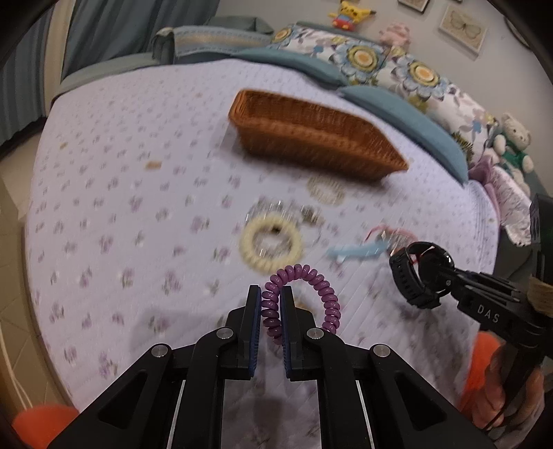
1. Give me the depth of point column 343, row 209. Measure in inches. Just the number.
10.4
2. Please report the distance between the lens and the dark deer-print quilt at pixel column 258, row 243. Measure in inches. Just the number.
No dark deer-print quilt visible.
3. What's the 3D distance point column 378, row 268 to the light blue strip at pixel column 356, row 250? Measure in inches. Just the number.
1.3
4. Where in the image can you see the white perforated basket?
Not in frame.
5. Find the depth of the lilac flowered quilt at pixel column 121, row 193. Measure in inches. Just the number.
7.2
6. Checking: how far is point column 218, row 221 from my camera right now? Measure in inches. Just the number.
7.7
